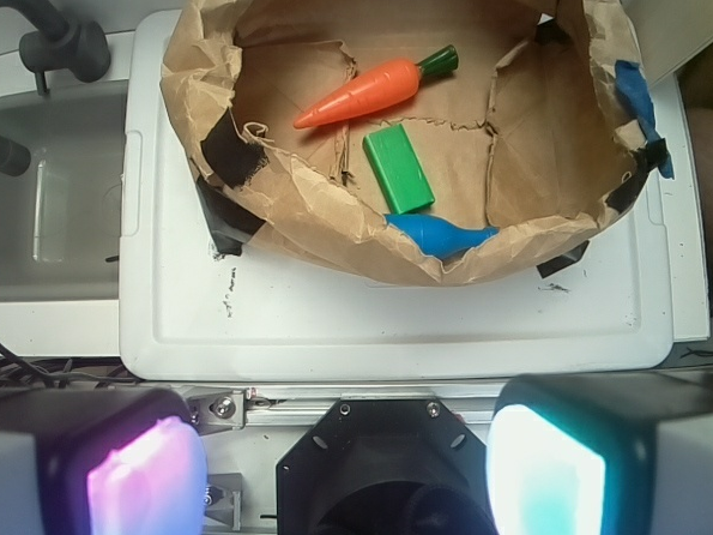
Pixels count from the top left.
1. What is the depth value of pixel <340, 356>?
11.0 inches.
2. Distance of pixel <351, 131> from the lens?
11.5 inches.
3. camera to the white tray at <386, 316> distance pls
11.1 inches.
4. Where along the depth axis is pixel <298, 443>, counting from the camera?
9.9 inches.
